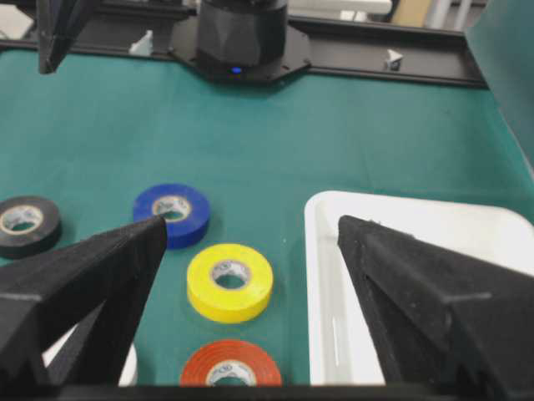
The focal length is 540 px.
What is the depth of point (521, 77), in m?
0.696
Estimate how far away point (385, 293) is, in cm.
11.9
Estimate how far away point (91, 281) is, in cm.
10.2
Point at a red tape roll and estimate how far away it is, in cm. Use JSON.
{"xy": [227, 358], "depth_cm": 41.0}
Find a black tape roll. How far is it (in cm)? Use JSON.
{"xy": [30, 221], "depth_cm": 50.2}
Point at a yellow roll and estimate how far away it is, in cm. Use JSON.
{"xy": [236, 305], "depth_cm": 44.7}
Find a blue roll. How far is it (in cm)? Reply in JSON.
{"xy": [184, 208], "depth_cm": 53.3}
